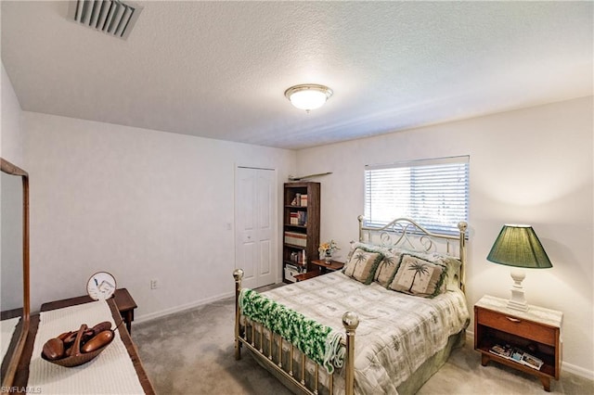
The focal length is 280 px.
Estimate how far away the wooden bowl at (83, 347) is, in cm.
126.4
